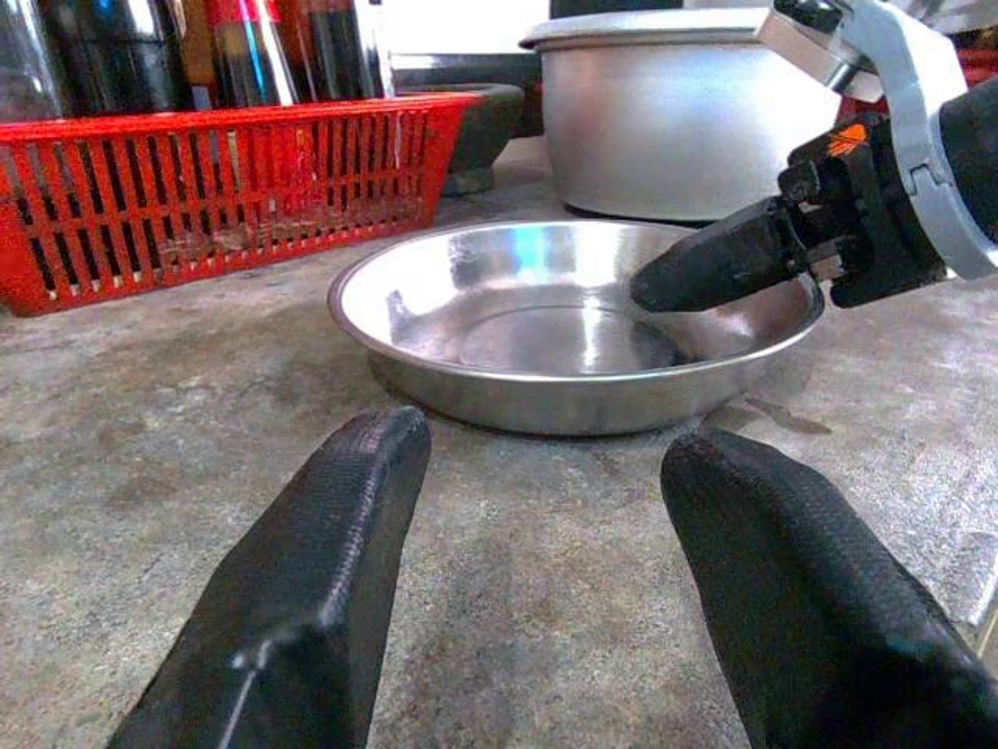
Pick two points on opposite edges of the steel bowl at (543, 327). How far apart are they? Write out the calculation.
Real span ≈ 14.3 cm
Opposite edges: (343, 327), (810, 327)
Span in pixels = 810 − 343 = 467 px
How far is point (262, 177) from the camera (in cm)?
34.8
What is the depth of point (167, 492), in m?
0.175
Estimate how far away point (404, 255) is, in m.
0.274
